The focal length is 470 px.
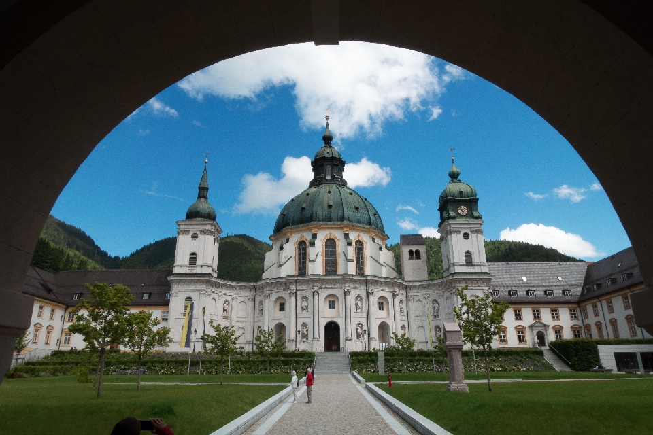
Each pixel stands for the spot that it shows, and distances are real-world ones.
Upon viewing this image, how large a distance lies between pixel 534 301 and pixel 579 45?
77054 mm

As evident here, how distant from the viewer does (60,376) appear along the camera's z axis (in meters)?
44.8

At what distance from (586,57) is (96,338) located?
27549mm

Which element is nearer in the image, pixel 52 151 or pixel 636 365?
pixel 52 151

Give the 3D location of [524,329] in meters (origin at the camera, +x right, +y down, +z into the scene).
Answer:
(30.23, 17.22, 72.19)

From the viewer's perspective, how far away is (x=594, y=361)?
5353 cm

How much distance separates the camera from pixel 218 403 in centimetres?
1828

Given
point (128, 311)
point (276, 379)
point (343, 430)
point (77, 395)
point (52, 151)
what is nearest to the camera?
point (52, 151)

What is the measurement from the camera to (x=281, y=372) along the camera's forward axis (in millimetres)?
50875

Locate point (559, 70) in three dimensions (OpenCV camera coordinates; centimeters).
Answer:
(233, -147, 472)

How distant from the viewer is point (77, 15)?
160 inches

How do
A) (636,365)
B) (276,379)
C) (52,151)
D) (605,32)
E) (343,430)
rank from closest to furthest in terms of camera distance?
(605,32), (52,151), (343,430), (276,379), (636,365)

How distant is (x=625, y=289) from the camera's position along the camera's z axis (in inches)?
2325

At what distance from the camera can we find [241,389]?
25.6m

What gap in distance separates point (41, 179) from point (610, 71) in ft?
18.3

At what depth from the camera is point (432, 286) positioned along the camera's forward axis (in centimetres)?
7431

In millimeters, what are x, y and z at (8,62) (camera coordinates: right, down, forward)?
(-2646, -1293, 3926)

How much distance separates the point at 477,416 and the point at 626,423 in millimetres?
4093

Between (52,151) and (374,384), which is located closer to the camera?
(52,151)

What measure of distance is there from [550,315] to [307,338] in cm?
3788

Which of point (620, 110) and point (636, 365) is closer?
point (620, 110)

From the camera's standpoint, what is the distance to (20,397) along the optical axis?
2123cm

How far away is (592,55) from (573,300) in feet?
260
